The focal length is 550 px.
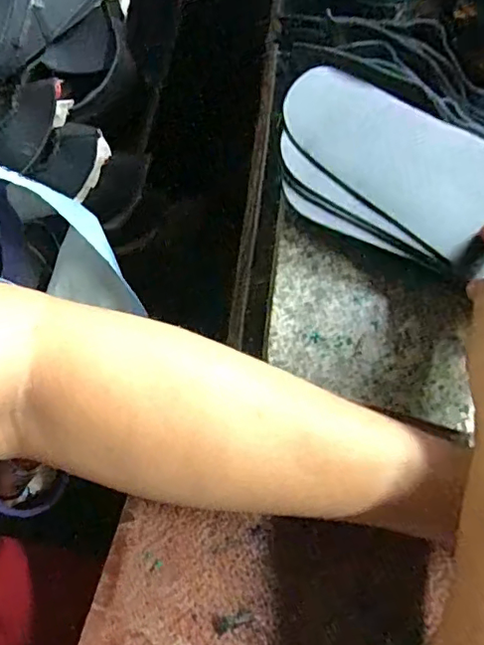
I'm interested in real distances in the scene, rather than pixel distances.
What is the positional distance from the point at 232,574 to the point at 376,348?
0.16 m

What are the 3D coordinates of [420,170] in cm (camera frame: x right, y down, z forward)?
(10.1, -9.1, 36.4)

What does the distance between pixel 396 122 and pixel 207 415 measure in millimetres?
242

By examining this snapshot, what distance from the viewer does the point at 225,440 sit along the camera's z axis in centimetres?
23.4

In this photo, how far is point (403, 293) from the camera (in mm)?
364

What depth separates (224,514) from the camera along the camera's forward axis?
27.8 cm

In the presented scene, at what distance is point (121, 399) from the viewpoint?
0.22m

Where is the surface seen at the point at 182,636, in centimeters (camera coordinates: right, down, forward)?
(-3.1, 14.8, 25.6)

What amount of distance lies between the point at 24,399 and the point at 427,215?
0.850 ft

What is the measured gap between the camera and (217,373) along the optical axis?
24.4 cm

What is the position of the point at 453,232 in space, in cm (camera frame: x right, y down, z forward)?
(11.8, -5.2, 35.7)

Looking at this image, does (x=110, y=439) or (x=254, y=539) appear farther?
(x=254, y=539)

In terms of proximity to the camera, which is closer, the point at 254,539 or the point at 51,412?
the point at 51,412

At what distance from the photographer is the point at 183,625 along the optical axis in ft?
0.84

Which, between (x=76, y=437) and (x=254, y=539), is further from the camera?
(x=254, y=539)

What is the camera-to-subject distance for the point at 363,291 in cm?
36.2

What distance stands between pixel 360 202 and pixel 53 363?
0.716ft

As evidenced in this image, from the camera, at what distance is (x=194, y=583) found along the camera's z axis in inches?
10.44

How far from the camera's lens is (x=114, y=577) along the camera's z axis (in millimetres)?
258

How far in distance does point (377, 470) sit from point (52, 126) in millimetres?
430

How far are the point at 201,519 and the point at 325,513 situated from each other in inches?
2.45
